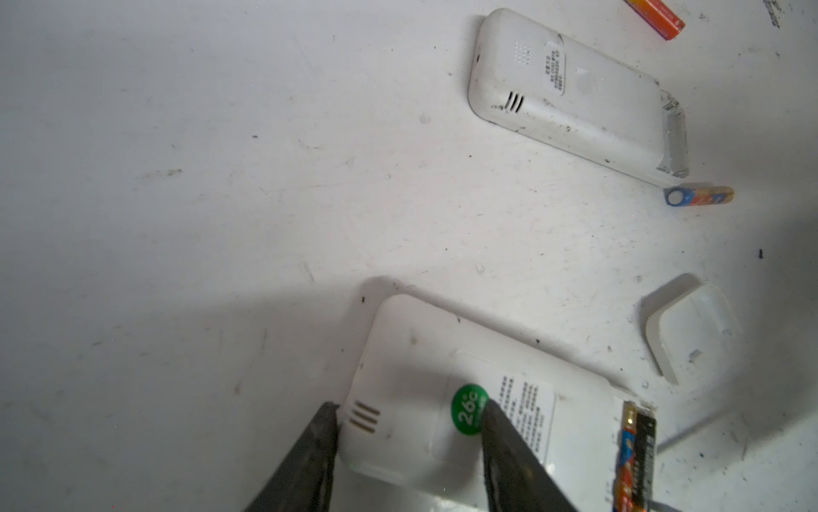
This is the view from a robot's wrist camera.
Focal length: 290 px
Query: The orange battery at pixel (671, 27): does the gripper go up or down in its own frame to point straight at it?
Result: Shift up.
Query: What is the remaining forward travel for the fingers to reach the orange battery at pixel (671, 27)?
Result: Around 16.8 cm to go.
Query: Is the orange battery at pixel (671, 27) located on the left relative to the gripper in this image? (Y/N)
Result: N
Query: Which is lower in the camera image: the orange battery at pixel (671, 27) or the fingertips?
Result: The fingertips are lower in the camera image.
